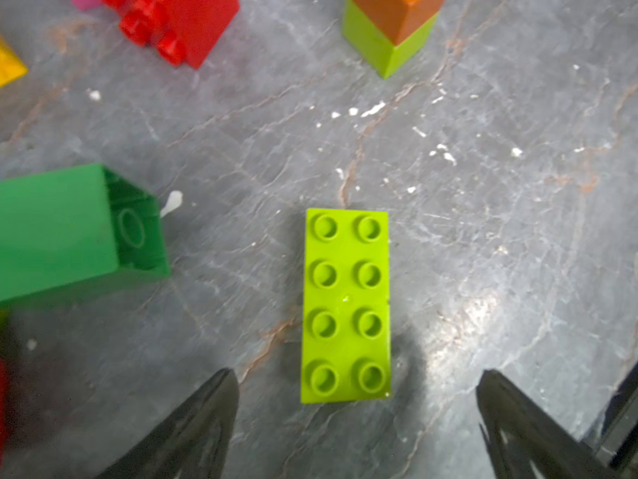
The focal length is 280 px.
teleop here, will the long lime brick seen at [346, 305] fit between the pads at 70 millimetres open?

Yes.

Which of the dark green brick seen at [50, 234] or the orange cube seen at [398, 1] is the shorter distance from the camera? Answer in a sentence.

The dark green brick is the nearer one.

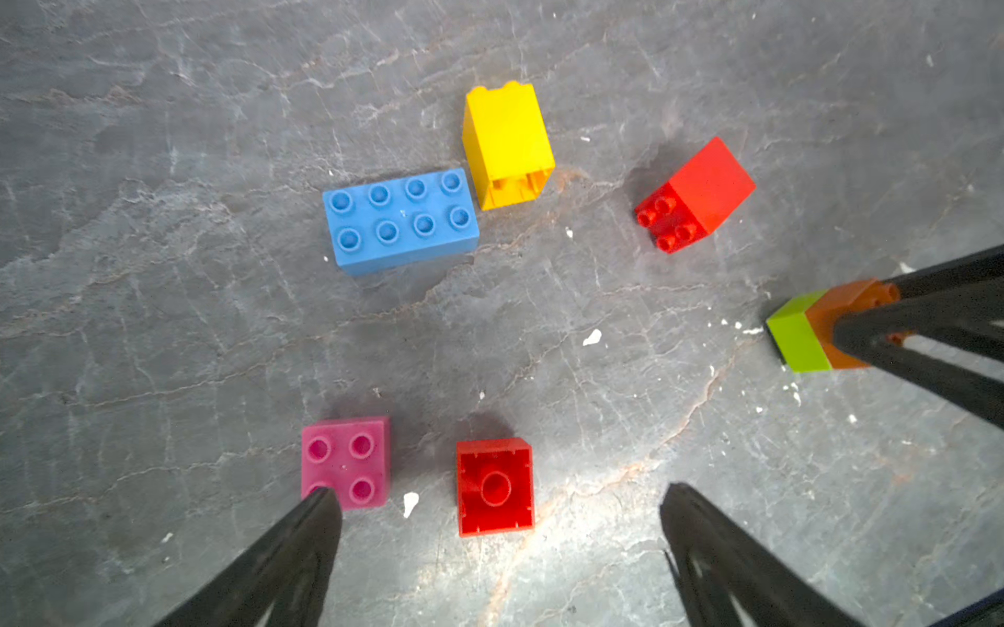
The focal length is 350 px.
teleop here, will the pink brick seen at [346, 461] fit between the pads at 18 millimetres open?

No.

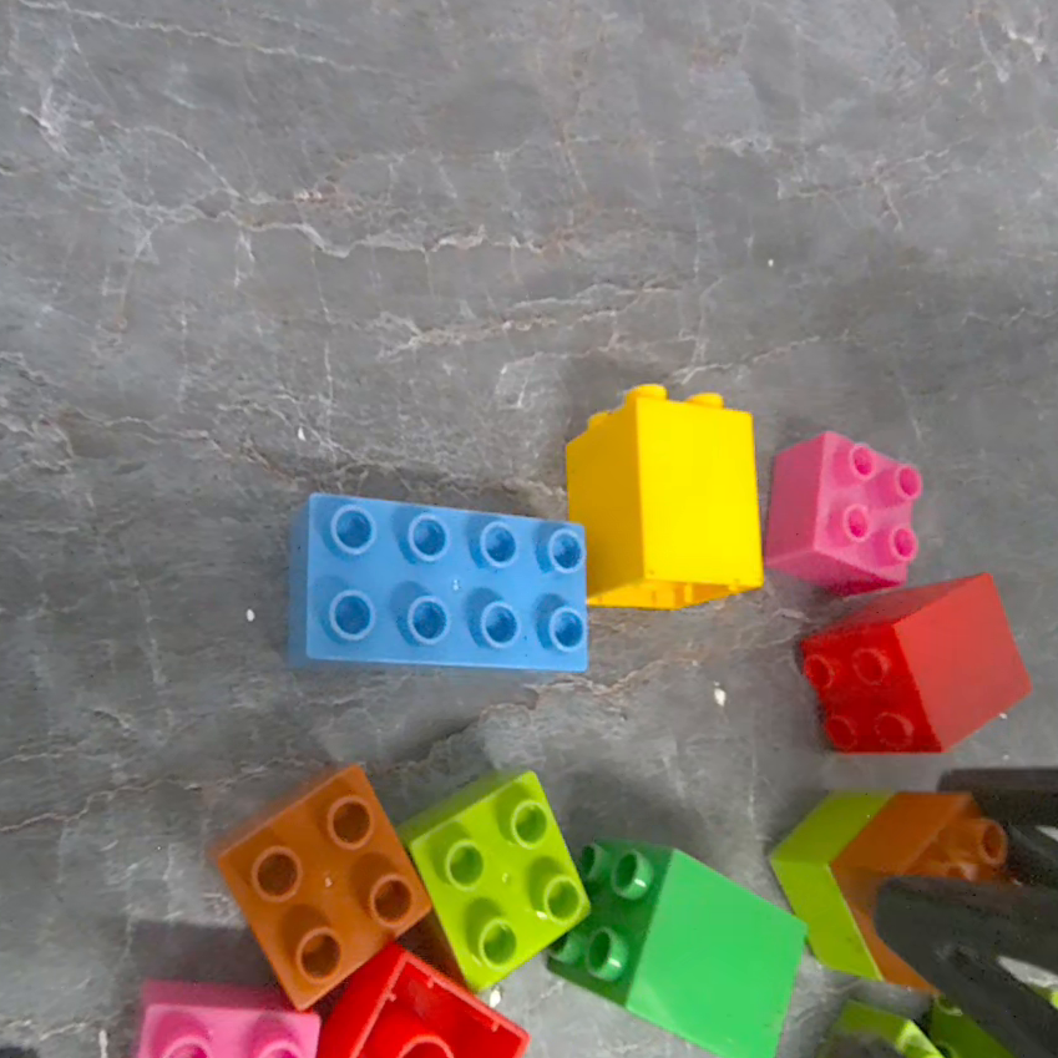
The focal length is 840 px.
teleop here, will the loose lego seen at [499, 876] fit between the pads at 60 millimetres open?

Yes.

